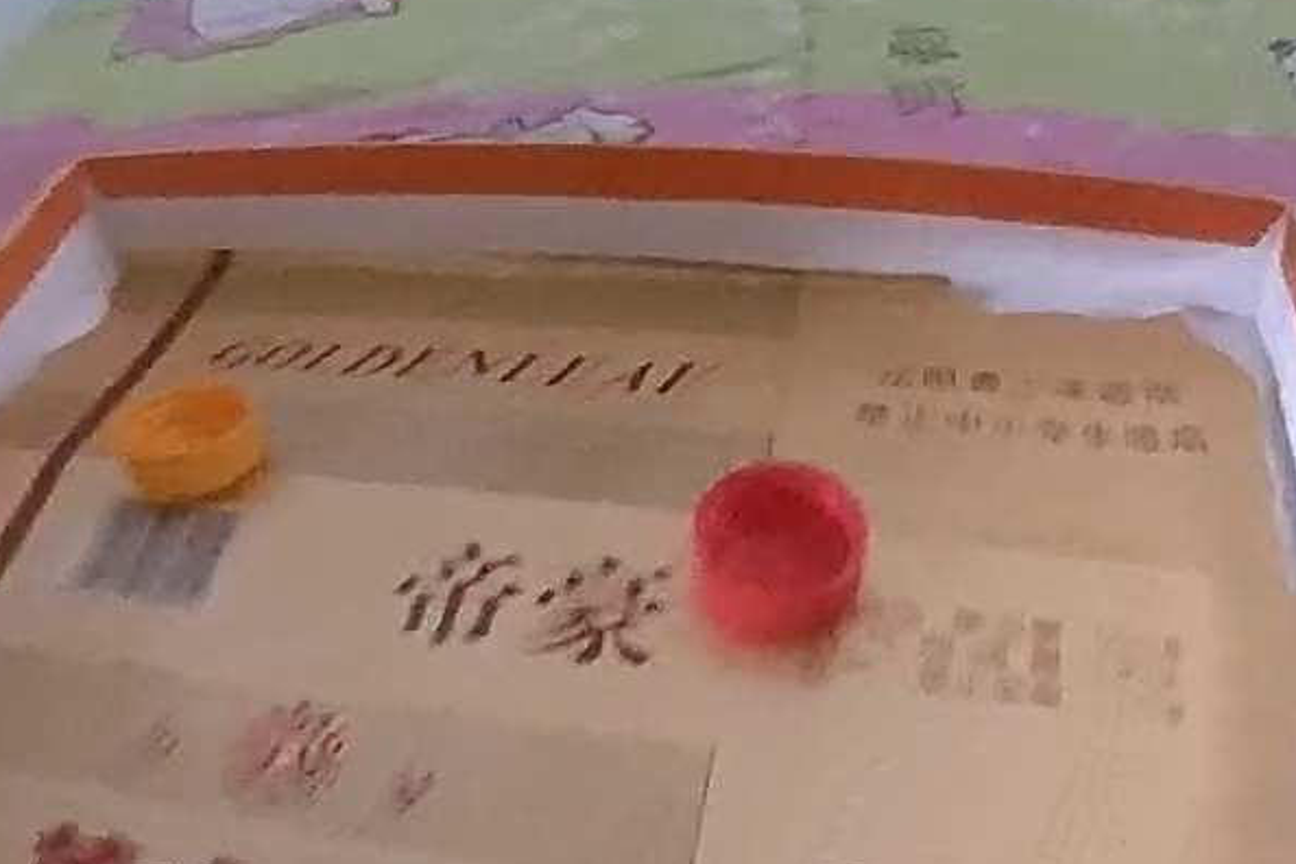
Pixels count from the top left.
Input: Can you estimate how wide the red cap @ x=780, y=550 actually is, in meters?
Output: Approximately 0.030 m
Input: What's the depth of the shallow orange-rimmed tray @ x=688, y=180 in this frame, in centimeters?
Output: Approximately 29.3 cm
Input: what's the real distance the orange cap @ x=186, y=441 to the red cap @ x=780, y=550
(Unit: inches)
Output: Approximately 4.7 in
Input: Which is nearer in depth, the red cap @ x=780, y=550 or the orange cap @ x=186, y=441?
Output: The red cap
